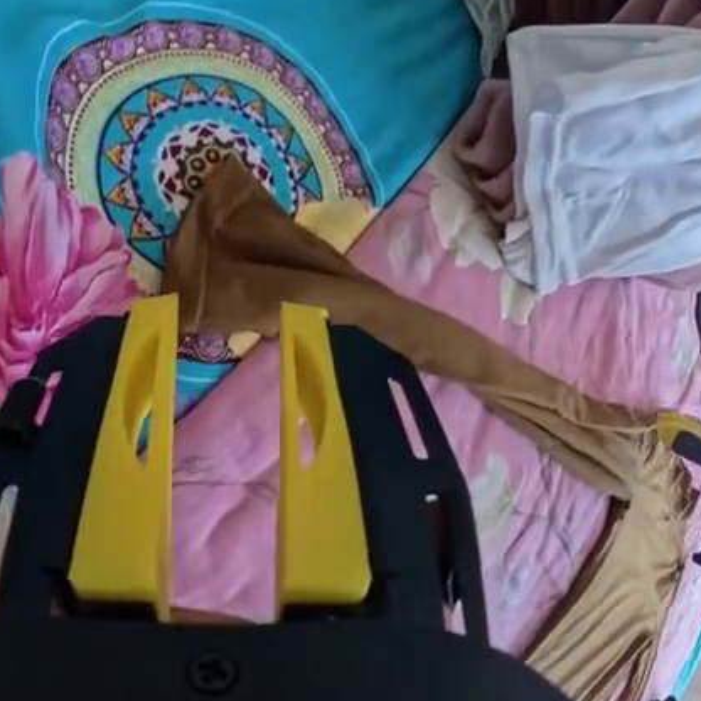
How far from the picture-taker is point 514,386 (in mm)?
355

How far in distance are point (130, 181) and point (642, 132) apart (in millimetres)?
302

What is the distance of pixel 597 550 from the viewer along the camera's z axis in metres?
0.47

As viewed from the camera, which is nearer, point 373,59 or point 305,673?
point 305,673

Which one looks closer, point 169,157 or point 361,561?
point 361,561

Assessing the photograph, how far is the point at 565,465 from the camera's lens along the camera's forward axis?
0.41 m

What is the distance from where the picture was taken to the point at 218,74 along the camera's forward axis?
0.776ft

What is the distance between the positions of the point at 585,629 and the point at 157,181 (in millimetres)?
629

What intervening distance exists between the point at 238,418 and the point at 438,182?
219 mm

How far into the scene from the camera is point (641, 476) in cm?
53.4

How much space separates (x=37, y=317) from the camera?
18.3 cm

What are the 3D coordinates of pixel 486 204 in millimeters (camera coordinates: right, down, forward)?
(108, -109, 356)

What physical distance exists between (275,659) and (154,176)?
232mm

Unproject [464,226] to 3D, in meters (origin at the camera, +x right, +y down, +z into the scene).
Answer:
(0.085, -0.087, 0.339)

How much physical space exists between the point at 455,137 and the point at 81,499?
36.7 cm

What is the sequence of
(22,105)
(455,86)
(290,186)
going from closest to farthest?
1. (22,105)
2. (290,186)
3. (455,86)

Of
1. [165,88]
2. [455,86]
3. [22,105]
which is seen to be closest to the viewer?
[22,105]

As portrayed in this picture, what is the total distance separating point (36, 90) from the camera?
0.16 metres

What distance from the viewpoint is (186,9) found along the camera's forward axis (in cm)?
22.1

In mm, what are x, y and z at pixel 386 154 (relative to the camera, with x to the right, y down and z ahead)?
(29, -133, 312)

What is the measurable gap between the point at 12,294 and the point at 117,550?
170 millimetres

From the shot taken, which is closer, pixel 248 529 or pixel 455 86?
pixel 248 529

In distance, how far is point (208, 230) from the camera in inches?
9.32
